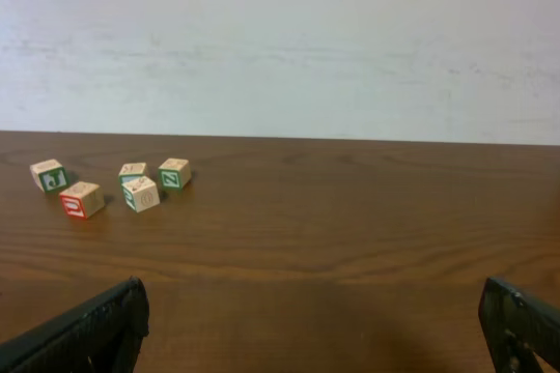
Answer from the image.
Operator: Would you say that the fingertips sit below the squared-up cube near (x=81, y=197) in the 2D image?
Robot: yes
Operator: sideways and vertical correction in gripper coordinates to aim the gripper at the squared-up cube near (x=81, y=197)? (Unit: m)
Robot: left 0.257; down 0.097
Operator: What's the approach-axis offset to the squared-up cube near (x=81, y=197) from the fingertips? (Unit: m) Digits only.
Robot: 0.262
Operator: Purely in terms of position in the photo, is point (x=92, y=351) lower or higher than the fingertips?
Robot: lower
